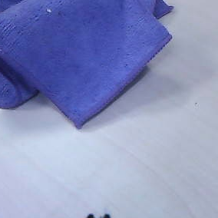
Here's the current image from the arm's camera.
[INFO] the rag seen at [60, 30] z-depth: 28.0cm.
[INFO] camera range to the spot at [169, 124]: 29.7cm.
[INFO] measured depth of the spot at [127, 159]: 27.6cm.
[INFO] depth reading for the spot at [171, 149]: 28.1cm.
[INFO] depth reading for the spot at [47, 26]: 27.3cm.
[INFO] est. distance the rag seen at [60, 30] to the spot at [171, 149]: 13.0cm.
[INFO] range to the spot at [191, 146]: 28.3cm.
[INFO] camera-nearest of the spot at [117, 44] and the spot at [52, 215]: The spot at [52, 215].
